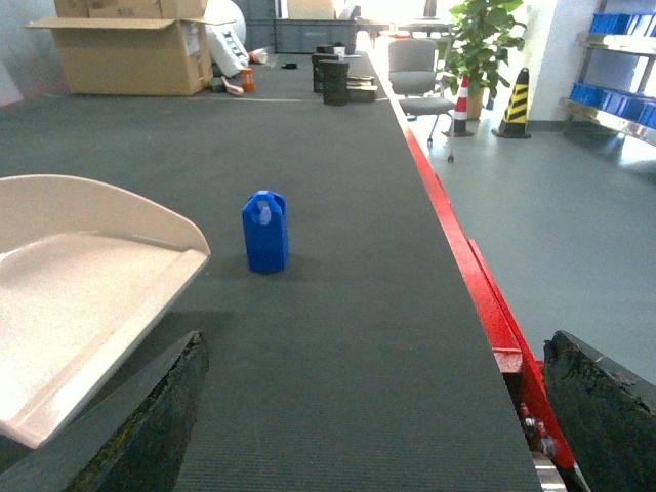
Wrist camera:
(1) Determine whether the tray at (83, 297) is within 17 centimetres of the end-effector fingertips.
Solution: no
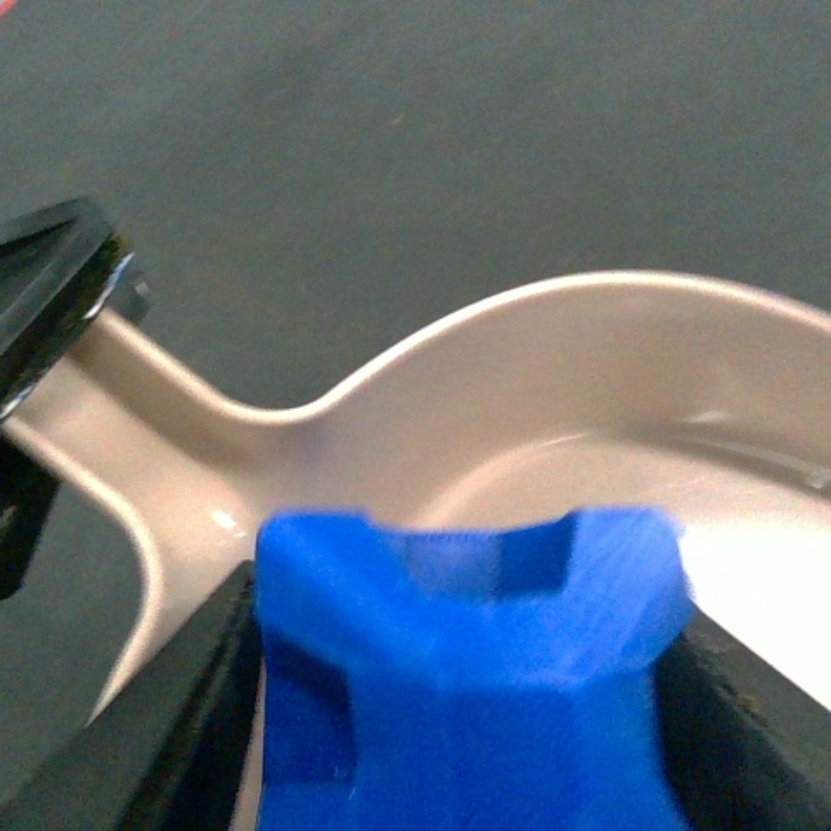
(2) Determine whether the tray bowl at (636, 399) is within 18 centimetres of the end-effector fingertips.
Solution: yes
